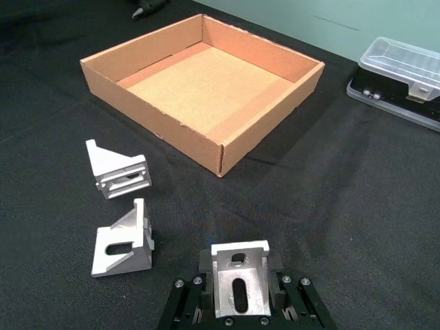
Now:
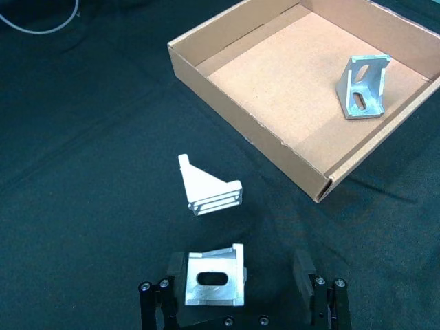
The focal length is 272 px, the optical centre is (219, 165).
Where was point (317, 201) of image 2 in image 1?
[220, 175]
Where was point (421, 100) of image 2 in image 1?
[290, 90]
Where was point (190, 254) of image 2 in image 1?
[99, 229]
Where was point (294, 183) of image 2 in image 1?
[200, 164]
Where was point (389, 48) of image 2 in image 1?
[272, 68]
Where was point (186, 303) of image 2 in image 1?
[93, 273]
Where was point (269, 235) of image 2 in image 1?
[178, 208]
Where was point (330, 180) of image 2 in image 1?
[221, 146]
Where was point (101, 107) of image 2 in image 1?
[12, 119]
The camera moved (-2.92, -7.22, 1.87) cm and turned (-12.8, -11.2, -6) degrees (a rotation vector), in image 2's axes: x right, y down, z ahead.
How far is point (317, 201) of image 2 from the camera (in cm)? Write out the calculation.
Match in image 1: (220, 175)
Lens distortion: small
With the camera's turn undone = (220, 175) rotated by (12.8, 11.2, 6) degrees = (277, 116)
Parallax in y = 116 − 201 = -85 px
Pixels from centre = 116 − 165 = -49 px
Depth = (focal length × move down − pixels from centre × move ahead) ÷ parallax = (272 × (-7.22) − (-49) × 1.87) ÷ (-85) = (-1963.84 − (-91.63)) ÷ (-85) = -1872.21 ÷ (-85) = 22.0 cm
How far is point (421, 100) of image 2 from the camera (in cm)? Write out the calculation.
Match in image 1: (290, 90)
Lens distortion: small
With the camera's turn undone = (290, 90) rotated by (12.8, 11.2, 6) degrees = (374, 22)
Parallax in y = 22 − 100 = -78 px
Pixels from centre = 22 − 165 = -143 px
Depth = (focal length × move down − pixels from centre × move ahead) ÷ parallax = (272 × (-7.22) − (-143) × 1.87) ÷ (-78) = (-1963.84 − (-267.41)) ÷ (-78) = -1696.43 ÷ (-78) = 21.7 cm
